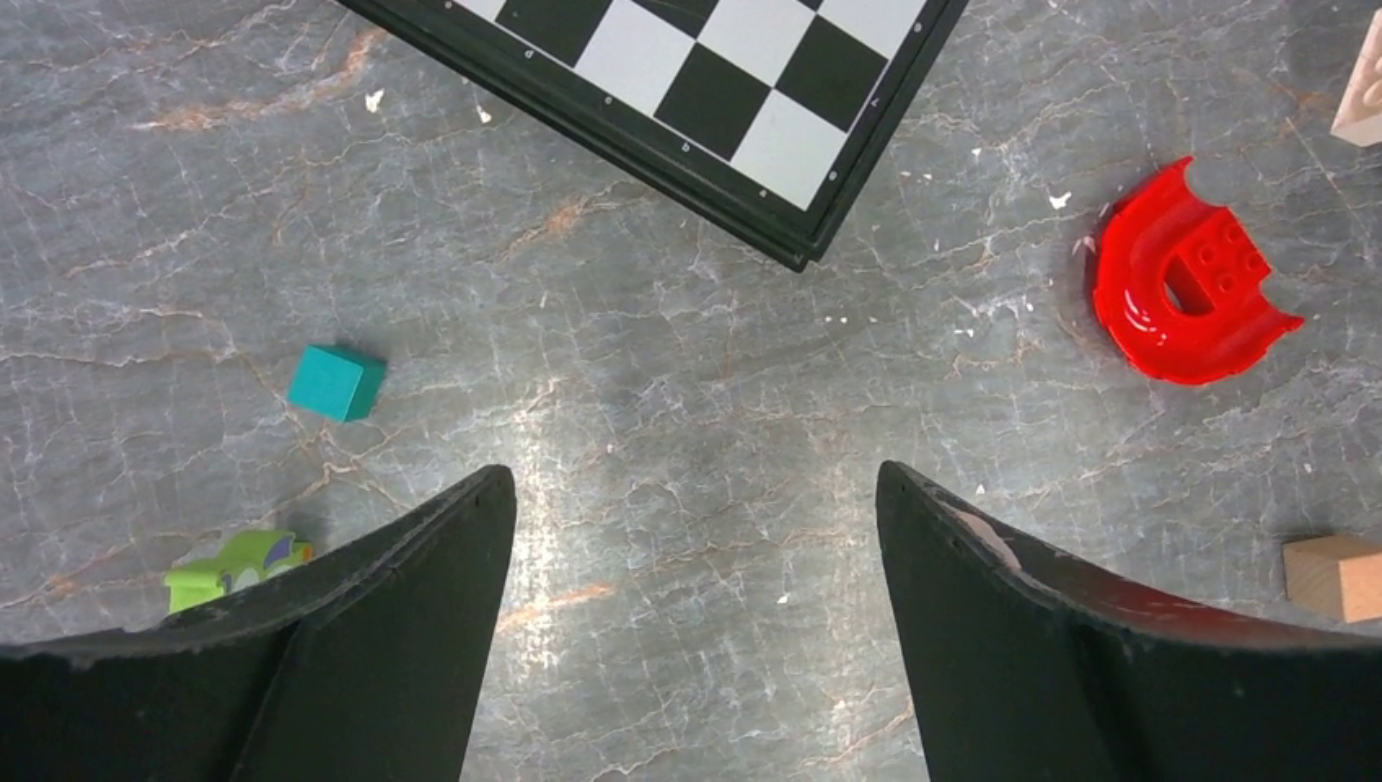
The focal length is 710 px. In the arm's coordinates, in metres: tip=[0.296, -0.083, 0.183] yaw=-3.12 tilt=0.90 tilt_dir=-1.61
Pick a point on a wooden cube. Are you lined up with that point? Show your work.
Wooden cube: pixel (1332, 562)
Going straight down, the gripper lands at: (671, 439)
Gap right in the picture ≈ 0.302 m
Gap up in the picture ≈ -0.061 m
Picture right, in the arm's axes = (cos(yaw), sin(yaw)) = (cos(-3.12), sin(-3.12)) = (-1.000, -0.022)
Picture up, in the arm's axes = (-sin(yaw), cos(yaw)) = (0.022, -1.000)
Move = gap right × picture right + gap up × picture up = 0.302 × (-1.000, -0.022) + (-0.061) × (0.022, -1.000) = (-0.303, 0.054) m
Goal = tip + move = (0.296, -0.083) + (-0.303, 0.054) = (-0.007, -0.029) m
Distance to move = √((-0.303)² + 0.054²) = 0.308 m
Lined up (within 0.02 m)? 0.308 ≥ 0.02, so no
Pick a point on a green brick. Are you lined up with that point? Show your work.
Green brick: pixel (338, 378)
Going straight down, the gripper lands at: (671, 439)
Gap right in the picture ≈ -0.136 m
Gap up in the picture ≈ 0.028 m
Picture right, in the arm's axes = (cos(yaw), sin(yaw)) = (cos(-3.12), sin(-3.12)) = (-1.000, -0.022)
Picture up, in the arm's axes = (-sin(yaw), cos(yaw)) = (0.022, -1.000)
Move = gap right × picture right + gap up × picture up = -0.136 × (-1.000, -0.022) + 0.028 × (0.022, -1.000) = (0.137, -0.025) m
Goal = tip + move = (0.296, -0.083) + (0.137, -0.025) = (0.433, -0.108) m
Distance to move = √(0.137² + (-0.025)²) = 0.139 m
Lined up (within 0.02 m)? 0.139 ≥ 0.02, so no
